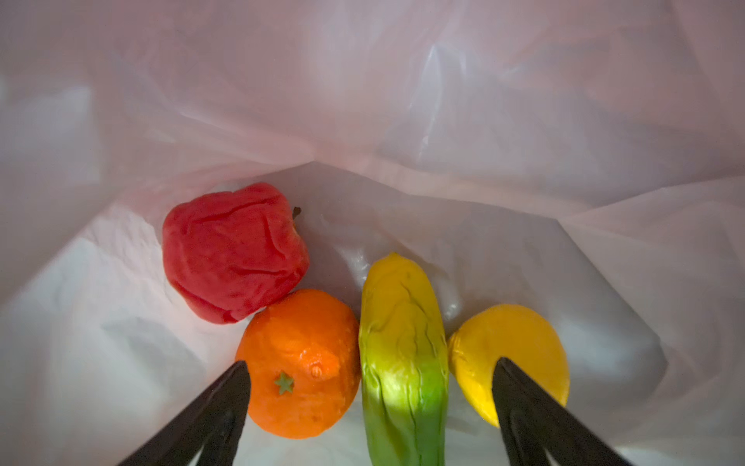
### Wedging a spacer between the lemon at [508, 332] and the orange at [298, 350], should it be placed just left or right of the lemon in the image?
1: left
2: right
1

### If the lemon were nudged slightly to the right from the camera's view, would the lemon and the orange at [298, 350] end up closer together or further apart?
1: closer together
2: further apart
2

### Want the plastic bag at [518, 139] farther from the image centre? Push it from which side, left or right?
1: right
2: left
2

